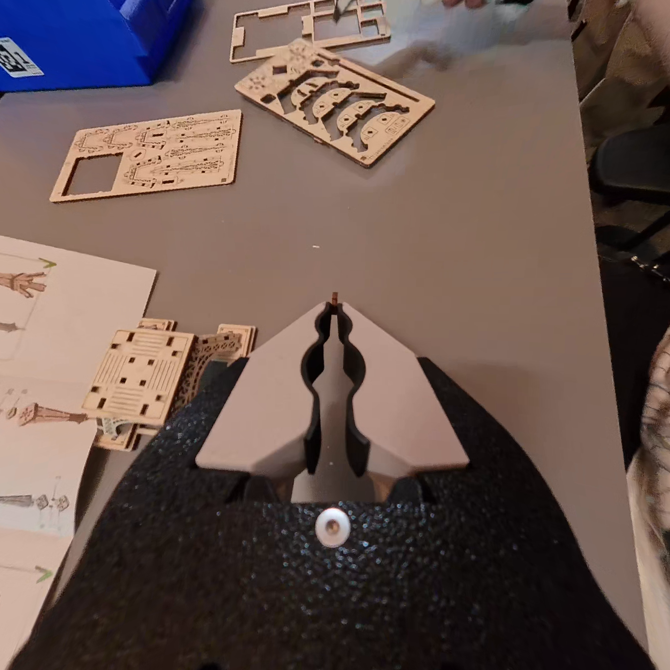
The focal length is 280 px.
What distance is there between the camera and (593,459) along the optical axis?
14.4 cm

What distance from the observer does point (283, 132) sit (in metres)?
0.25

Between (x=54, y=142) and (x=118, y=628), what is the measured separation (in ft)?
1.35

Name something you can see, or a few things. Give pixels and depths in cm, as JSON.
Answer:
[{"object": "instruction sheet", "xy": [72, 326], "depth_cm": 18.2}, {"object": "half-built wooden model", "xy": [145, 380], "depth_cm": 14.3}, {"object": "bare grey table", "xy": [453, 235], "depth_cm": 19.7}]

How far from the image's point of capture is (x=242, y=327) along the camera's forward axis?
183mm

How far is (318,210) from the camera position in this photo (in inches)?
8.52

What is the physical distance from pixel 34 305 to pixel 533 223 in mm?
334

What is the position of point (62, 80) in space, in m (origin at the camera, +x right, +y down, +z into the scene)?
(-0.286, -0.267, 0.296)

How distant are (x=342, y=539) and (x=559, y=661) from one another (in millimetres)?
32

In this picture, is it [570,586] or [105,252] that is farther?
[105,252]

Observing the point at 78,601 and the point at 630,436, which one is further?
the point at 630,436

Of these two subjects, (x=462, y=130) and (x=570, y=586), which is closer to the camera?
(x=570, y=586)

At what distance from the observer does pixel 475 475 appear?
0.205 ft

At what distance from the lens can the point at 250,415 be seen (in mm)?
76

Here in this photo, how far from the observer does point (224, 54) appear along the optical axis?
0.30 metres

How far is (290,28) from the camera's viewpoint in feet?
1.00

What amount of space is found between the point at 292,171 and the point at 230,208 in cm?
5.9

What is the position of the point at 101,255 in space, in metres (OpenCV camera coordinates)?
(-0.184, -0.062, 0.221)
